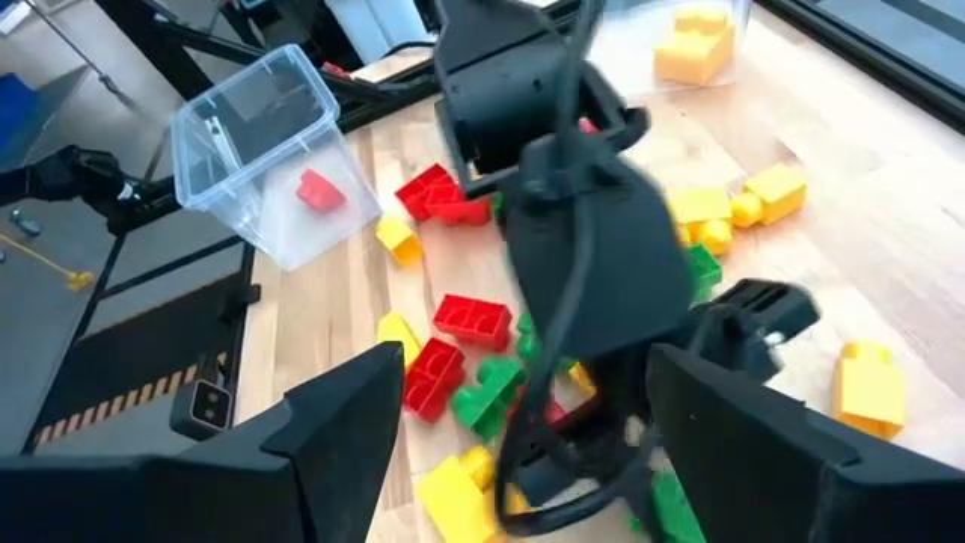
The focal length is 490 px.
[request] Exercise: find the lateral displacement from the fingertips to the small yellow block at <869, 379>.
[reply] 0.23m right.
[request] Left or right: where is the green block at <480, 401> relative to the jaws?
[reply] Left.
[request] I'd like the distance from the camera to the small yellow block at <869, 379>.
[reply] 0.30m.
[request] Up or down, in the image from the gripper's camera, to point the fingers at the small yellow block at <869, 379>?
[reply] Down.
